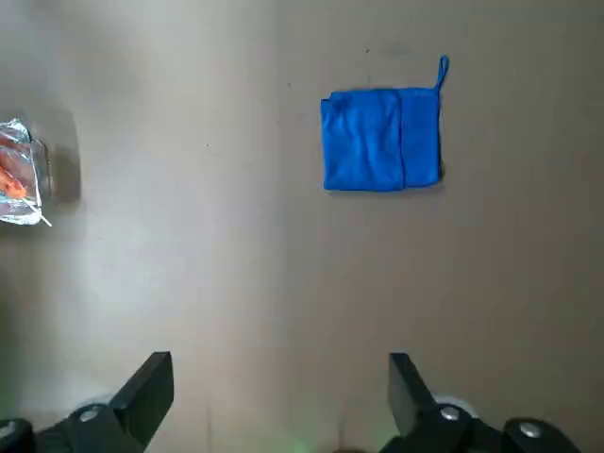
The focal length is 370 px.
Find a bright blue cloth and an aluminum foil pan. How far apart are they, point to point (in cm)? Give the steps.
Bright blue cloth: pixel (380, 132), depth ≈ 53.6 cm
Aluminum foil pan: pixel (24, 160), depth ≈ 54.8 cm
Difference in the image plane ≈ 53.7 cm
Depth difference = 54.8 - 53.6 = 1.2 cm
Distance = √(difference in the image plane² + depth difference²) = √(53.7² + 1.2²) = 53.7 cm
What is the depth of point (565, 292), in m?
0.567
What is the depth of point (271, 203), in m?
0.575
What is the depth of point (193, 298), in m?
0.612
